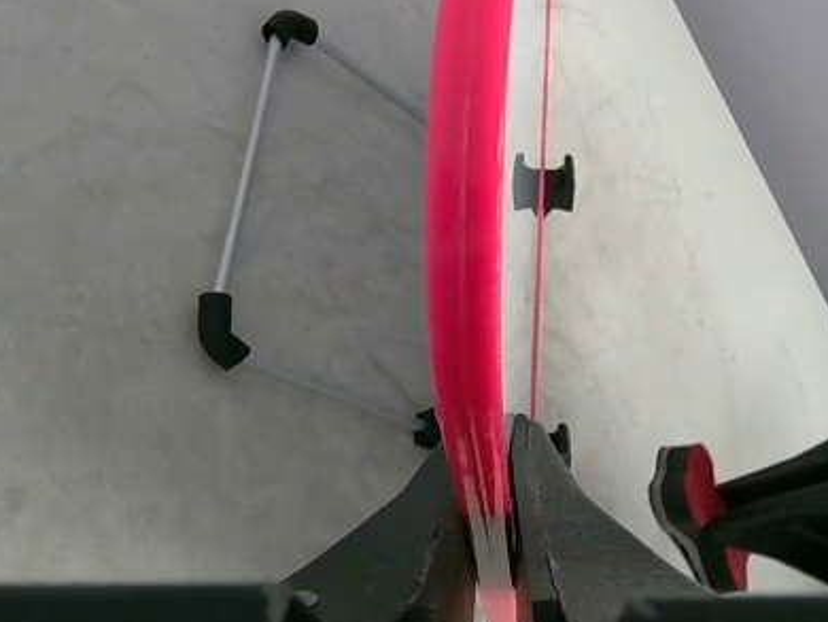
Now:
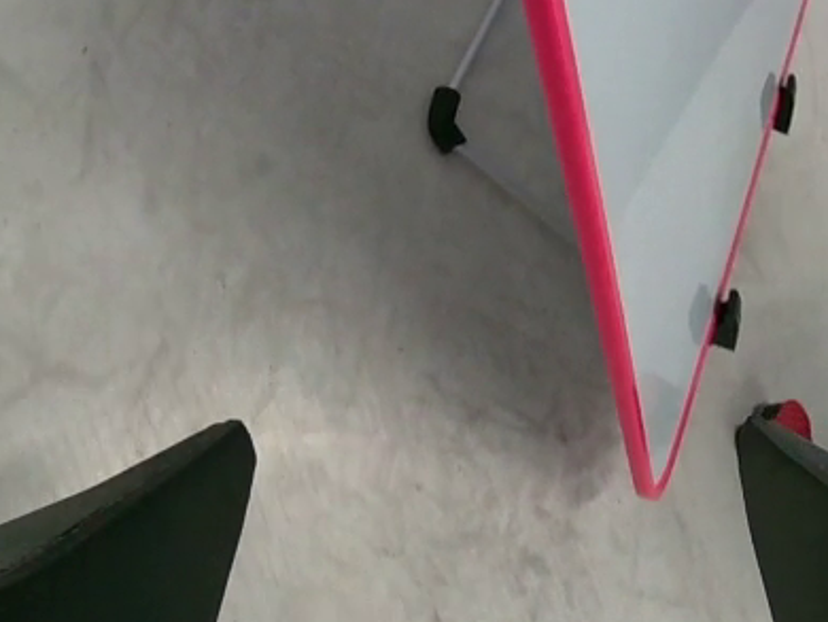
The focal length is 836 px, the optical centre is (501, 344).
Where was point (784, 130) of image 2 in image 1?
[570, 202]
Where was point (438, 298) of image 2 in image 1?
[266, 554]
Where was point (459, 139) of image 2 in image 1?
[242, 350]
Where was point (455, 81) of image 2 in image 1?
[220, 282]
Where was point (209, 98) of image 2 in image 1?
out of view
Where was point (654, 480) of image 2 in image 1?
out of view
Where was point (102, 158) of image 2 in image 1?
out of view
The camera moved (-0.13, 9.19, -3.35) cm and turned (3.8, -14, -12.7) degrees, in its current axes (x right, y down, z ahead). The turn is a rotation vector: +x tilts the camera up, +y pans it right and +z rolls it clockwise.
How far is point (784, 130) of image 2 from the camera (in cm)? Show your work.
In image 1: (570, 202)
Lens distortion: small
With the camera's turn undone = (570, 202) rotated by (-3.8, 14, 12.7) degrees = (807, 295)
Shift in y = 295 - 130 = 165 px
Pixels from centre = 295 - 344 = -49 px
Depth = (focal length * move down - pixels from centre * move ahead) / shift = (836 * 9.19 - (-49) * (-3.35)) / 165 = (7682.84 - 164.15) / 165 = 7518.69 / 165 = 45.6 cm
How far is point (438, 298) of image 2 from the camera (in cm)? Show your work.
In image 1: (266, 554)
Lens distortion: small
With the camera's turn undone = (266, 554) rotated by (-3.8, 14, 12.7) degrees = (428, 570)
Shift in y = 570 - 298 = 272 px
Pixels from centre = 570 - 344 = 226 px
Depth = (focal length * move down - pixels from centre * move ahead) / shift = (836 * 9.19 - 226 * (-3.35)) / 272 = (7682.84 - (-757.1)) / 272 = 8439.94 / 272 = 31.0 cm
